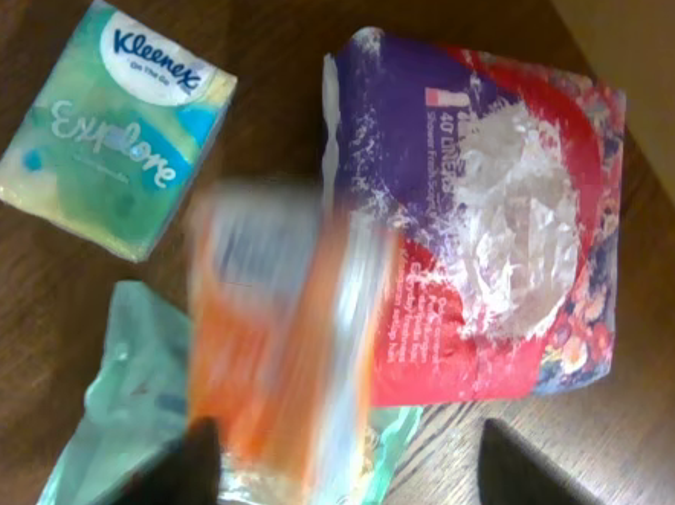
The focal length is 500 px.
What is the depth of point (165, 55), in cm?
17.1
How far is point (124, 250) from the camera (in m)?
0.168
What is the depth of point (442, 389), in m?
0.181
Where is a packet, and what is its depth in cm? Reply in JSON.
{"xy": [113, 139], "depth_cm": 16.4}
